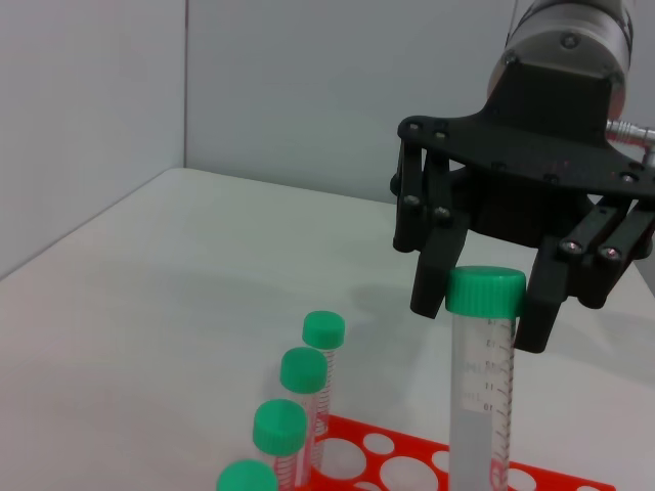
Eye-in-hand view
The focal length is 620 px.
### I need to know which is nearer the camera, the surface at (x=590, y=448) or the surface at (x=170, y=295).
the surface at (x=590, y=448)

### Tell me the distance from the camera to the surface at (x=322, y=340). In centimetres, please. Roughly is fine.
30 cm

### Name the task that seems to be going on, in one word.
Racking

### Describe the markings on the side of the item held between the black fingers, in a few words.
Printed graduation lines and numbers

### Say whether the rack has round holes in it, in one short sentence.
Yes, the rack has round holes in it.

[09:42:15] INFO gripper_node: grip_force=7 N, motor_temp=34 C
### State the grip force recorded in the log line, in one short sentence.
The grip force recorded is 7 N.

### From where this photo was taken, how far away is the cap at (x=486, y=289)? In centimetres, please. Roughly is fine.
20 cm

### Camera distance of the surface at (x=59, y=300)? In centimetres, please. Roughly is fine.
50 cm

